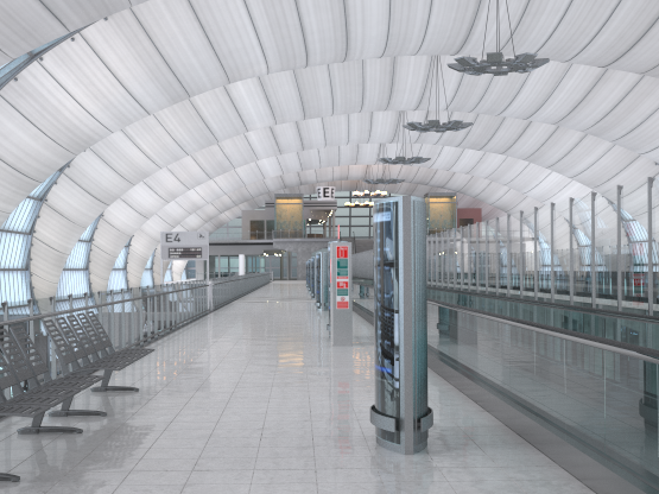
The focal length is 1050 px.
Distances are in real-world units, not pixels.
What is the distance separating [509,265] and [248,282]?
44.2 meters

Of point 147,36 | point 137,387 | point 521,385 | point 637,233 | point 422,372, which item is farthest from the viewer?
point 147,36

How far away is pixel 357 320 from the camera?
27611 mm

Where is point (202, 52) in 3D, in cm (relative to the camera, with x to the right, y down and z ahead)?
(-563, -860, 4669)

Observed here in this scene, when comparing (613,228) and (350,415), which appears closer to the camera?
(350,415)

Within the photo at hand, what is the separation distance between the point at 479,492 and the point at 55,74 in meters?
41.2

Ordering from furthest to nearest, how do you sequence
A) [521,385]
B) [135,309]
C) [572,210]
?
1. [135,309]
2. [572,210]
3. [521,385]

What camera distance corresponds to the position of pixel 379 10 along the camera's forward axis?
151 feet

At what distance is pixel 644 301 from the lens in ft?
34.0

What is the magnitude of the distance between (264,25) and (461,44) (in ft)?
33.2

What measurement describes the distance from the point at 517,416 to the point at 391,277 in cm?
175

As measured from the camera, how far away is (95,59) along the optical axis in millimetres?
44755

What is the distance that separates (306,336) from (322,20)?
91.4 feet

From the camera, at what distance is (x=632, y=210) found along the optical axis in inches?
422

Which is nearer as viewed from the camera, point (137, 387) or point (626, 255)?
point (626, 255)

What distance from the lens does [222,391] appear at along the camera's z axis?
11.7 metres

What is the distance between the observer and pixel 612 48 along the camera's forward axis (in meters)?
49.4

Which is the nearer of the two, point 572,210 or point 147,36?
point 572,210

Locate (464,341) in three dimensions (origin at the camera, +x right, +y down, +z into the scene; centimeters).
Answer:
(153, 106, 1188)

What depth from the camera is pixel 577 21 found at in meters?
47.3

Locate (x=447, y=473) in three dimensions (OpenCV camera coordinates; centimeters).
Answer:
(78, 149, 694)

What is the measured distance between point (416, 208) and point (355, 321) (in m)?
19.4

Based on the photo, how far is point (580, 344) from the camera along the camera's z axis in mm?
7037
